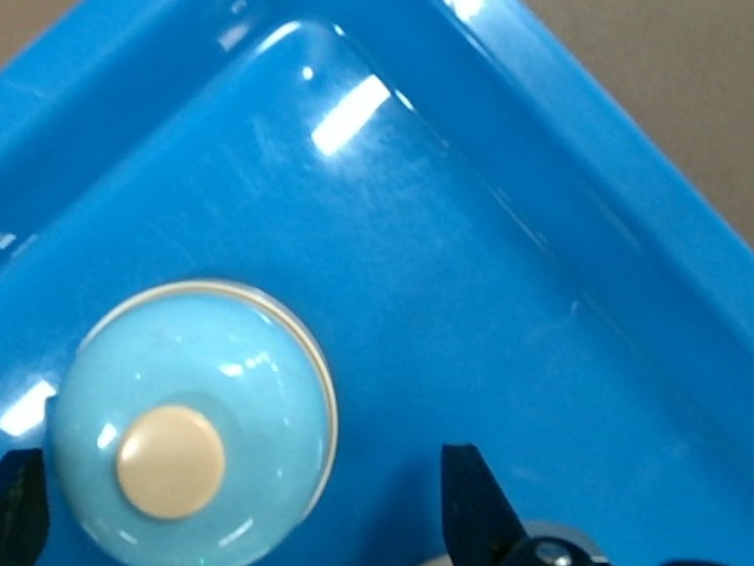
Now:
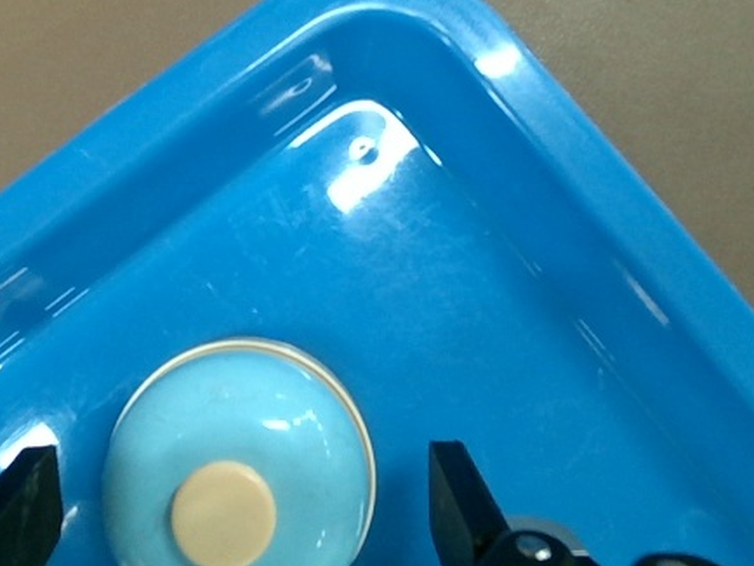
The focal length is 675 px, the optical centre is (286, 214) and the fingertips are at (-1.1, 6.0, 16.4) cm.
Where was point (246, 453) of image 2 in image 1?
[192, 397]
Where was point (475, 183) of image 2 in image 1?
[432, 105]
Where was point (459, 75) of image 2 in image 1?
out of view
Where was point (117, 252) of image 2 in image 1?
[60, 195]
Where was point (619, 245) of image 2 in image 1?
[589, 168]
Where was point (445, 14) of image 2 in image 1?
out of view
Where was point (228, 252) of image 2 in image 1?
[176, 191]
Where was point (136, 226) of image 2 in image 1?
[76, 166]
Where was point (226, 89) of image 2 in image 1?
[154, 13]
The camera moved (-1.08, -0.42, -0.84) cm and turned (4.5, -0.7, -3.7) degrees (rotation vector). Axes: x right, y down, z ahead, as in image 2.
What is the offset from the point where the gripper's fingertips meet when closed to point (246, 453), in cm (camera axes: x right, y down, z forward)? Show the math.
Match in image 1: (192, 397)
Lens distortion: small
Corrected for the turn = (192, 397) rotated by (-4.5, 0.7, 3.7) degrees = (185, 448)
Shift in x = 185 - 246 = -61 px
Pixels from centre = 185 - 286 = -101 px
Depth = (focal length * move right - pixels from centre * move ahead) / shift = (675 * (-1.08) - (-101) * (-0.84)) / (-61) = (-729 - 84.84) / (-61) = -813.84 / (-61) = 13.3 cm
Right of the camera = (x - centre x) * depth / focal length = (246 - 286) * 13.3 / 675 = -0.8 cm
Down from the camera = (y - centre y) * depth / focal length = (453 - 214) * 13.3 / 675 = 4.7 cm
From the fingertips = (right, down, depth) - fingertips = (-0.8, 4.7, 13.3) - (-1.1, 6.0, 16.4) = (0.3, -1.3, -3.1) cm
Would the fingertips close on that exact spot? maybe
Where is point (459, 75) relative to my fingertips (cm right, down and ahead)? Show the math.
Match in image 1: out of view, so can't triangulate
Estimated depth ≈ 15.8 cm
Right of the camera = (x - centre x) * depth / focal length = (459 - 286) * 15.8 / 675 = 4.0 cm
Down from the camera = (y - centre y) * depth / focal length = (75 - 214) * 15.8 / 675 = -3.3 cm
From the fingertips = (right, down, depth) - fingertips = (4.0, -3.3, 15.8) - (-1.1, 6.0, 16.4) = (5.1, -9.3, -0.6) cm
Would the fingertips close on that exact spot? no
